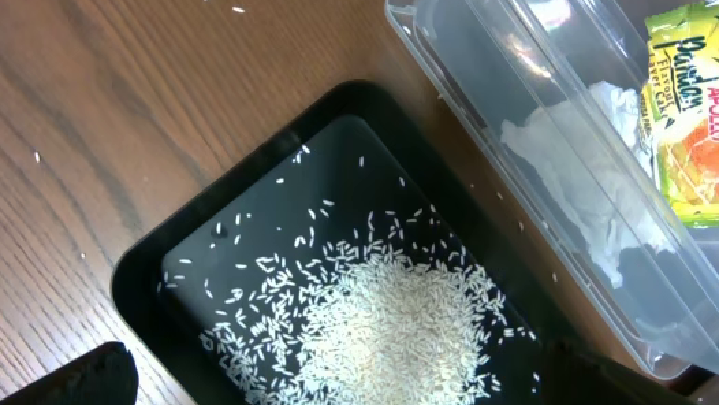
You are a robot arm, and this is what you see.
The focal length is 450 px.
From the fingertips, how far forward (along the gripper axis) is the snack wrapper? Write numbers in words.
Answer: nineteen centimetres
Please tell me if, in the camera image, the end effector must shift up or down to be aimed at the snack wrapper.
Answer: up
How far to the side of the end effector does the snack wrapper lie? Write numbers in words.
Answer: right by twenty-one centimetres
